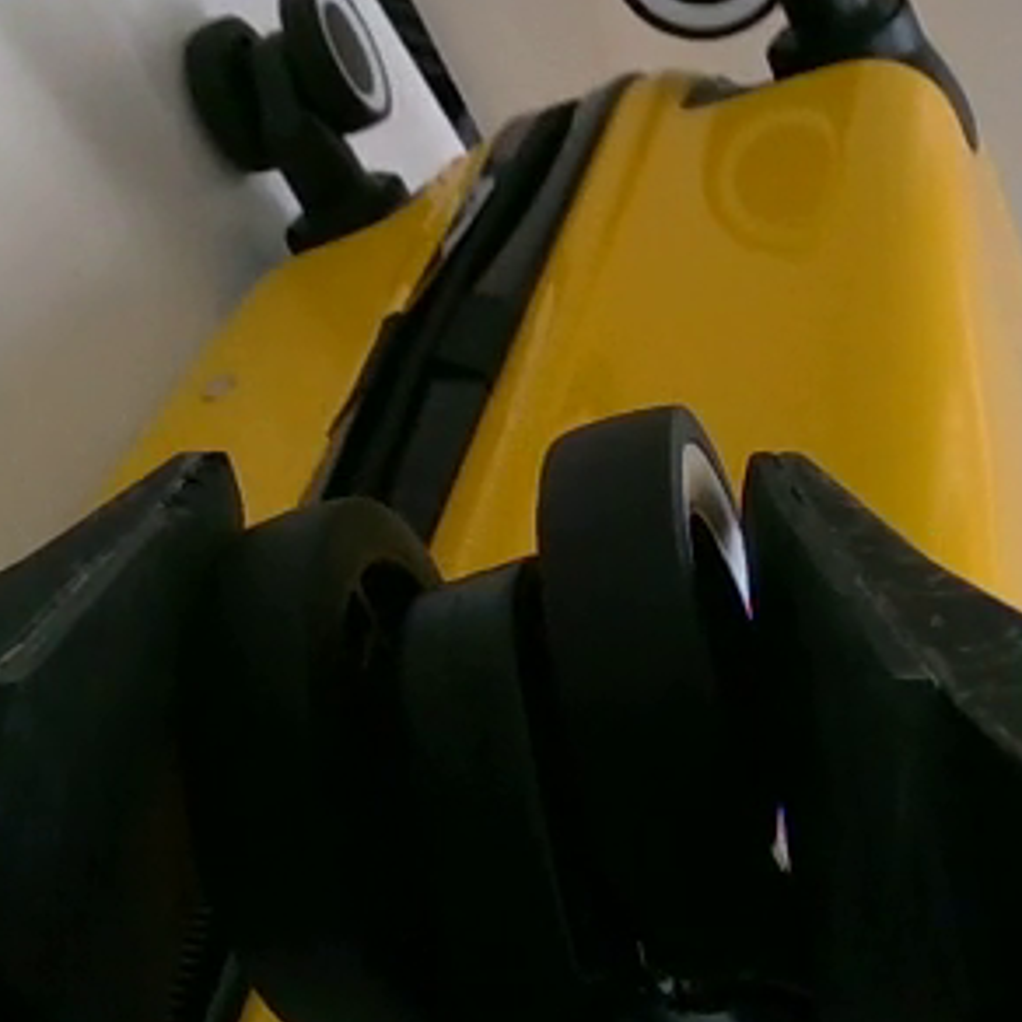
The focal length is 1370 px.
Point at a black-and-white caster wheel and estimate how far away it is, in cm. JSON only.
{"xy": [222, 50], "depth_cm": 44.7}
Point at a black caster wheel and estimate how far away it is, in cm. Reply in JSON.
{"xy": [337, 68], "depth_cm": 43.8}
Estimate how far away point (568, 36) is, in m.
0.638
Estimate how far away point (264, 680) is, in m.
0.120
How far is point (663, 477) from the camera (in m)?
0.131
